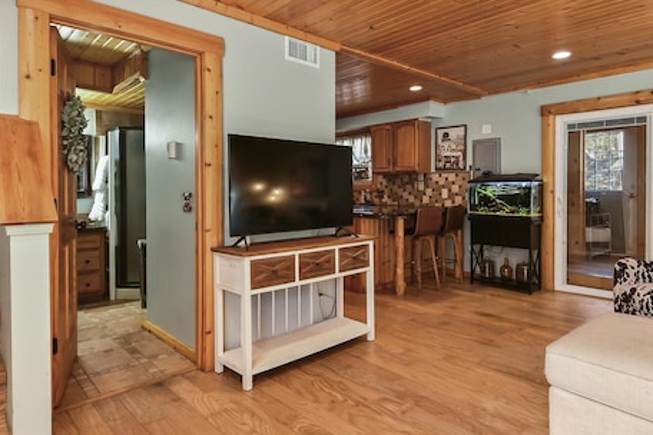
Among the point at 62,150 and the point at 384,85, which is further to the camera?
the point at 384,85

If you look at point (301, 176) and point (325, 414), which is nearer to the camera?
point (325, 414)

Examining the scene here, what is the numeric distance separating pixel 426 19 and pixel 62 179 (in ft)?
8.60

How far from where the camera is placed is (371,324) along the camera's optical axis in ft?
10.8

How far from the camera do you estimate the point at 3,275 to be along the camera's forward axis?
1907 millimetres

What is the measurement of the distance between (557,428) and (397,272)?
10.0ft

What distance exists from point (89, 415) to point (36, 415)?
0.63 meters

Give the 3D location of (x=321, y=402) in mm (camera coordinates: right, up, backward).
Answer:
(-25, -1017, -2335)

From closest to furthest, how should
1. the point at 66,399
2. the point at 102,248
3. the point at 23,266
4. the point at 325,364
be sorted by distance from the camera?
the point at 23,266, the point at 66,399, the point at 325,364, the point at 102,248

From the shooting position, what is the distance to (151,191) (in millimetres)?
3513

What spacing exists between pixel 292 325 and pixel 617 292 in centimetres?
246

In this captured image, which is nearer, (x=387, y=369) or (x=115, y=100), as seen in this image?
(x=387, y=369)

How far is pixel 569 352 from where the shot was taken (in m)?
1.81

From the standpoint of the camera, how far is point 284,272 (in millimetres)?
2689

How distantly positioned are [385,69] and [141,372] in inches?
136

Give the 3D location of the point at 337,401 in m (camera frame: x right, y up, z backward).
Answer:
(0.06, -1.02, -2.35)

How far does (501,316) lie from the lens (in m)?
3.88

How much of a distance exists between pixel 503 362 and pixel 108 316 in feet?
11.3

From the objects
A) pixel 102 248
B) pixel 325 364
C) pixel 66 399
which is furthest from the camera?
pixel 102 248

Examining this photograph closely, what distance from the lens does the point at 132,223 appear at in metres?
4.68

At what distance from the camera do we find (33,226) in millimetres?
1669

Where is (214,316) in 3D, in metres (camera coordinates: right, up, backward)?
(-0.72, -0.65, -2.80)

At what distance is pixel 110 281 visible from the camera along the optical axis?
4674mm
